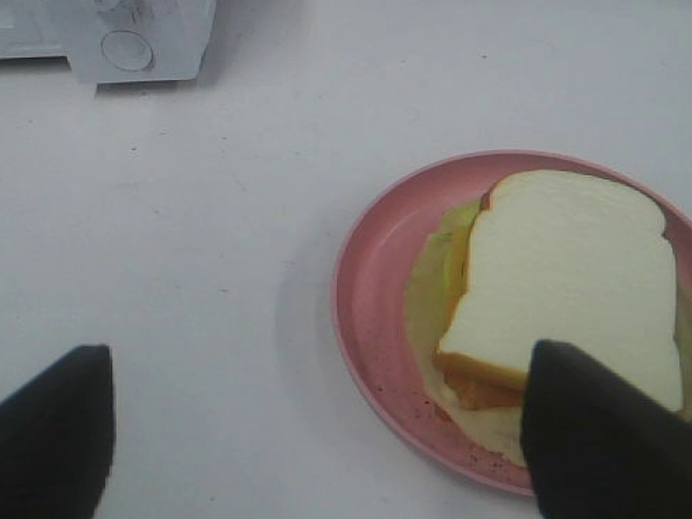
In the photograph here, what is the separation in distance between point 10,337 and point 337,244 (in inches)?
7.96

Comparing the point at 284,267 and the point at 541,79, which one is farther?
the point at 541,79

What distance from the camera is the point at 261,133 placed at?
1.641 feet

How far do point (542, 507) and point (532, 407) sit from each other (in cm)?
1.5

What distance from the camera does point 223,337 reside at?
407 mm

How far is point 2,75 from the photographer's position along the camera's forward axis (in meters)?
0.552

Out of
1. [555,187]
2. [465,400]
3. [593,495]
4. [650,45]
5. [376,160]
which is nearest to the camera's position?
[593,495]

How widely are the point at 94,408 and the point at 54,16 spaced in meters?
0.434

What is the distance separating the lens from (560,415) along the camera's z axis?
4.30 inches

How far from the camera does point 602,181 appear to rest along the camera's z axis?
391 millimetres

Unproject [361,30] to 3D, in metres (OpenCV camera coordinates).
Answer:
(0.013, -0.188, 0.564)

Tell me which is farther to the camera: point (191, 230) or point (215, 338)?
point (191, 230)

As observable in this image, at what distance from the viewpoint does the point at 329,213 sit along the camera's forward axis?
455 mm

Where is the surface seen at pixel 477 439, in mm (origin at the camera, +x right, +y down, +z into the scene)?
(64, 87, 351)

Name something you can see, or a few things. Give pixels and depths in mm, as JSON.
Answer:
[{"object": "sandwich", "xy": [571, 275], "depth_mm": 357}, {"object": "round pink plate", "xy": [381, 307], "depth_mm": 405}]

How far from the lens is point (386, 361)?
1.272 feet

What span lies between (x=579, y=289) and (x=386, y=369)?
108mm

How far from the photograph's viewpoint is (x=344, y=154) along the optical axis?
1.588ft
